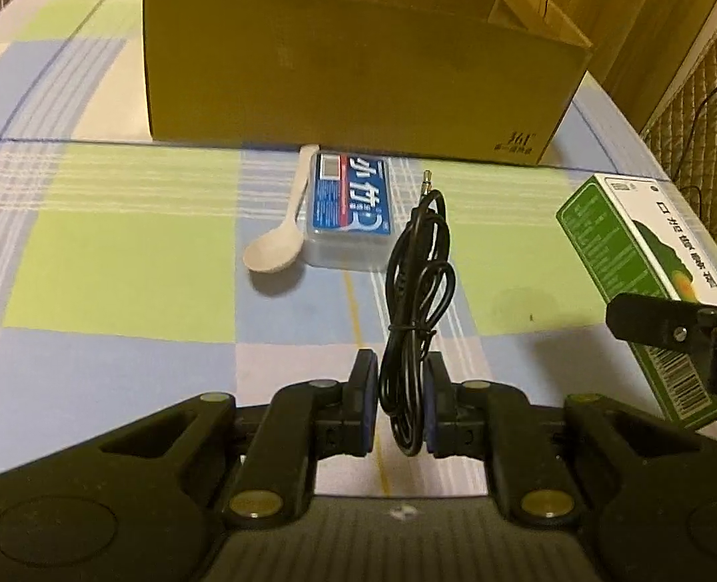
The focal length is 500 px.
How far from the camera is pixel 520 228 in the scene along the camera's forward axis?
0.373 meters

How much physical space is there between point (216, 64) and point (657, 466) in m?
0.337

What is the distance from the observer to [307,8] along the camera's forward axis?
0.921 feet

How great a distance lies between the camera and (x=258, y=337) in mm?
277

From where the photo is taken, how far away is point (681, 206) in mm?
447

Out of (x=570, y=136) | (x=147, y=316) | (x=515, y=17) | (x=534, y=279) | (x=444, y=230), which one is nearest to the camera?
(x=444, y=230)

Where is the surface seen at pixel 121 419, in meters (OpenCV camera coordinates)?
(-0.122, 0.068, 0.230)

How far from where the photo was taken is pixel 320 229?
0.295 meters

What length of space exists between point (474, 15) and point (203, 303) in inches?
17.08

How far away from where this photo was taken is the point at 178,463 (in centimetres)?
7.1

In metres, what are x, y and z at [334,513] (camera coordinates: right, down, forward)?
(-0.004, 0.030, 0.063)

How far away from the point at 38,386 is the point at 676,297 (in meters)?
0.305

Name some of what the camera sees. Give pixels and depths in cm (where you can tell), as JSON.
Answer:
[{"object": "spoon", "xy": [278, 244], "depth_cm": 31.0}, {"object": "cable", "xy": [416, 297]}, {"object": "table", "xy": [100, 244], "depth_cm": 29.0}, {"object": "case", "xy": [350, 211], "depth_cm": 30.6}, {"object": "box", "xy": [345, 83], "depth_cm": 33.3}]

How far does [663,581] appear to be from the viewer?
0.136 feet

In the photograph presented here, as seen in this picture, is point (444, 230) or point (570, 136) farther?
point (570, 136)

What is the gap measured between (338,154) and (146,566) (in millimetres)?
317

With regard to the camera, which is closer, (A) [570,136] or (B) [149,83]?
(B) [149,83]

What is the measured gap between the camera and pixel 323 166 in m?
0.330
